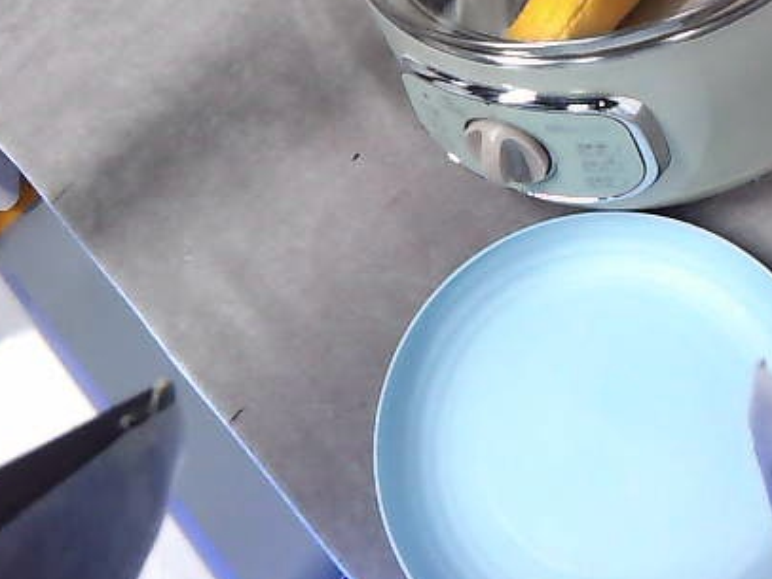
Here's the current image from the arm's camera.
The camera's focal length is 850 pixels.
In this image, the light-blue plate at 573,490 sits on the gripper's right.
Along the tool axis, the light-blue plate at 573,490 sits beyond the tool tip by 19.0 centimeters.
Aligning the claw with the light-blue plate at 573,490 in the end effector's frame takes 4.4 centimeters right and 16.2 centimeters down.
